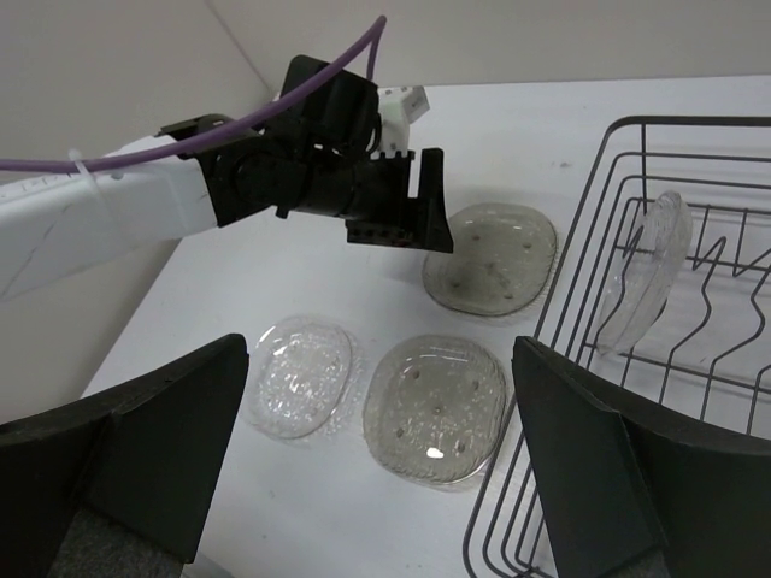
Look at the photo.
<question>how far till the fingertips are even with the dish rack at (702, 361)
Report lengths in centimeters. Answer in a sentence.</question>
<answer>Looking down the gripper's axis, the fingertips are behind the dish rack at (702, 361) by 13.1 cm.</answer>
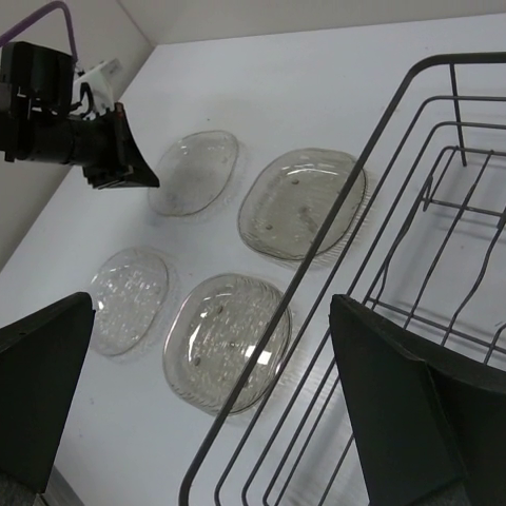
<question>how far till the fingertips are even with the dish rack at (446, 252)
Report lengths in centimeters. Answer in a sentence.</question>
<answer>Looking down the gripper's axis, the fingertips are behind the dish rack at (446, 252) by 15.8 cm.</answer>
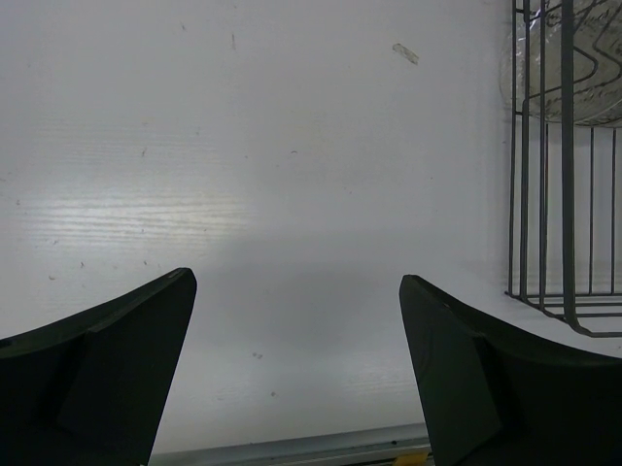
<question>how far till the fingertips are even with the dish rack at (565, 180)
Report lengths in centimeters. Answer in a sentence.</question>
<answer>Looking down the gripper's axis, the fingertips are behind the dish rack at (565, 180) by 15.2 cm.</answer>
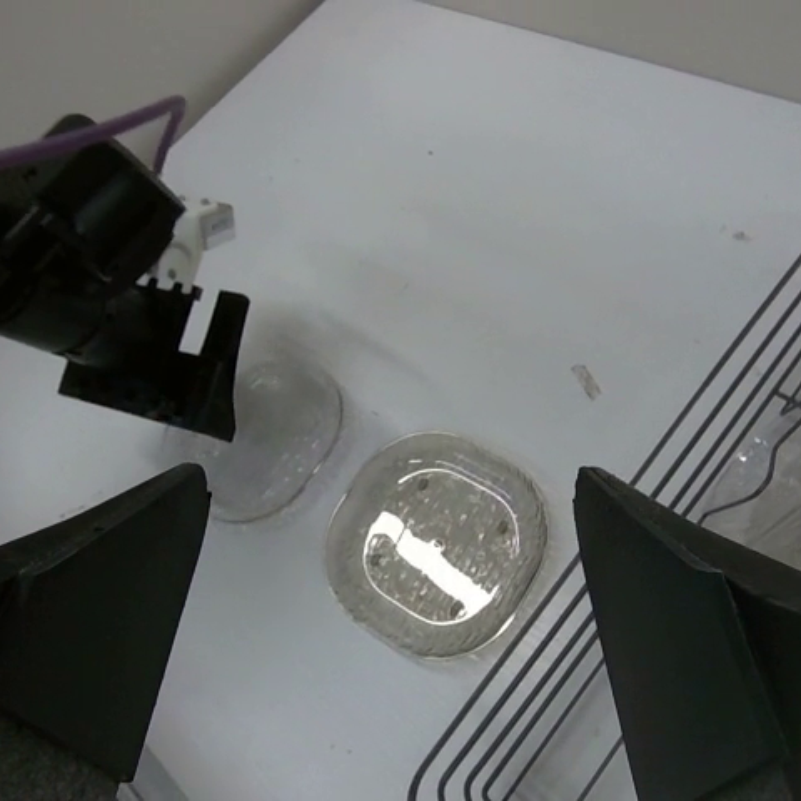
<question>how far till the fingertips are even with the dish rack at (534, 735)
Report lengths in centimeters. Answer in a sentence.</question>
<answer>Looking down the gripper's axis, the fingertips are behind the dish rack at (534, 735) by 1.3 cm.</answer>
